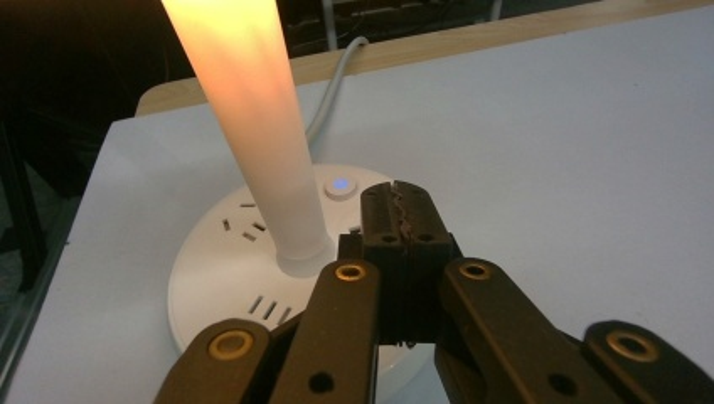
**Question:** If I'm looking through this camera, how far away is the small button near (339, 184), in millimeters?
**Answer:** 178mm

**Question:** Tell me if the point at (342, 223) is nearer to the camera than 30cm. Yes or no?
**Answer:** yes

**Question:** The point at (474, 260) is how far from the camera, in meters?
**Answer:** 0.077m

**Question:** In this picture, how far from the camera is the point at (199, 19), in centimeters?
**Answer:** 7.8cm

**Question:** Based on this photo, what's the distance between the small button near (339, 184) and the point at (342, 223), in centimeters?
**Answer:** 2.3cm

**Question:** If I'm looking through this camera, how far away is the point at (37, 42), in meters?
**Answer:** 0.987m

